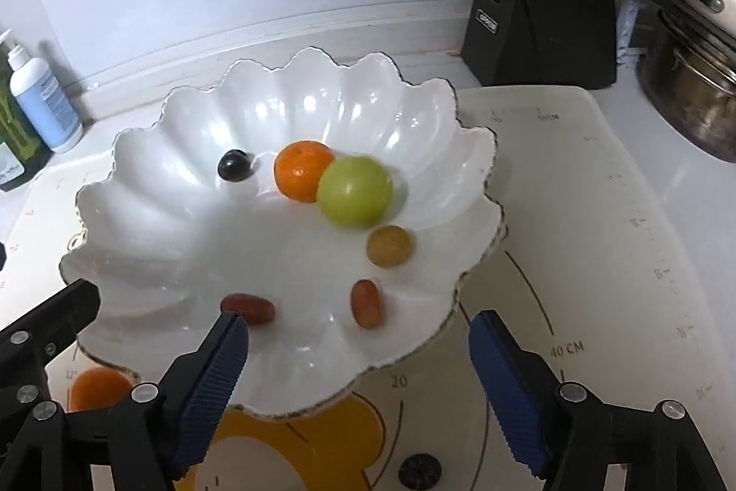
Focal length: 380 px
Is pulling the small brownish fruit at (x=388, y=245) to the right in the photo a way to move it away from the dark grape at (x=233, y=165)?

yes

To move the dark grape at (x=233, y=165) farther from the frame's centre, would a right or left pan of the camera help?

right

In photo terms, if a rope tied to the white scalloped bowl at (x=167, y=222) is pulled leftwards, does the white scalloped bowl at (x=167, y=222) move toward the centre or away from the centre?

away from the centre

